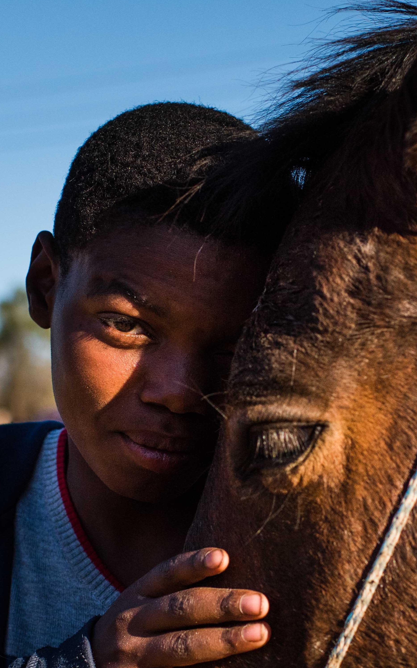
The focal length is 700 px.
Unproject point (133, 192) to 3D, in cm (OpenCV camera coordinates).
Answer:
(-21, -38, 193)

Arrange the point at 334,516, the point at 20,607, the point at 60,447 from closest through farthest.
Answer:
the point at 334,516 → the point at 20,607 → the point at 60,447

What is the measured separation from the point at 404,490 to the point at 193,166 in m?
1.04

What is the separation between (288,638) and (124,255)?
3.37ft

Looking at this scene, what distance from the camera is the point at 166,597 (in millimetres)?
1380

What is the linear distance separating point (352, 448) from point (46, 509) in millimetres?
1367

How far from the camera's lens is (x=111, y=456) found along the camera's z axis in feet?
6.34

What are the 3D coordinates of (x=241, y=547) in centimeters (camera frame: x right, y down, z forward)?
(7, 42, 137)

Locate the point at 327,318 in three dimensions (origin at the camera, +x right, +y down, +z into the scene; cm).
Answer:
(22, -3, 133)

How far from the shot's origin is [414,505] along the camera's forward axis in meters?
1.23

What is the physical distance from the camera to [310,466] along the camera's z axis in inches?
51.0

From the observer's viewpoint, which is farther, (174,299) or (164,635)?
(174,299)

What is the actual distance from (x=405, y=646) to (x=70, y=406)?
3.65ft

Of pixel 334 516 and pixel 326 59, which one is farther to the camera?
pixel 326 59

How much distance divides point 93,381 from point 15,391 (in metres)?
32.4

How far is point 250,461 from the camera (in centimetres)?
141

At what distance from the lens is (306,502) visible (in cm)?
130

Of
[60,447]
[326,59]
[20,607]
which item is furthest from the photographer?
[60,447]

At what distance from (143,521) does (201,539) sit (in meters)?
0.78

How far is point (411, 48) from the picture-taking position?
1.60 metres

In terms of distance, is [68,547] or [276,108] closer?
[276,108]

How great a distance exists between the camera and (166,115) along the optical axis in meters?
2.17

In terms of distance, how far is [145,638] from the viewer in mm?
1378
